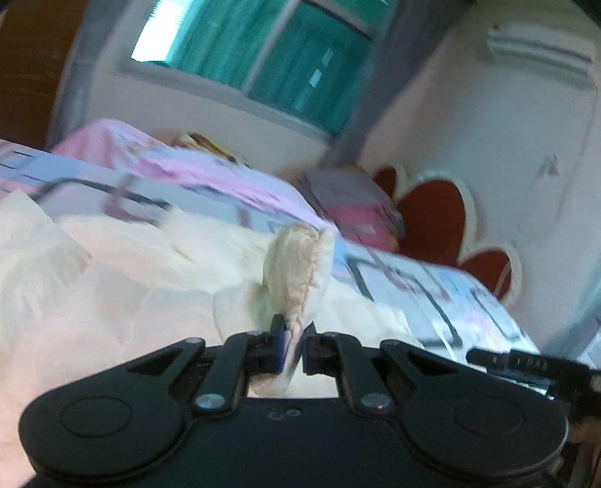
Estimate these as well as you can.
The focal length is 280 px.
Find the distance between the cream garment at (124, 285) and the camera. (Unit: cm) 22.8 cm
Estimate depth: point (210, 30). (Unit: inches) 49.3 in
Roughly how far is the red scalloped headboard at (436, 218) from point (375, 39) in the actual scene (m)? 1.333 m
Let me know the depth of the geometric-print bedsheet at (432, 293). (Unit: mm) 652 mm
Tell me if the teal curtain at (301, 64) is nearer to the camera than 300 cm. Yes
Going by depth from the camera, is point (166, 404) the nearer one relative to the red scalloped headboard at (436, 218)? Yes
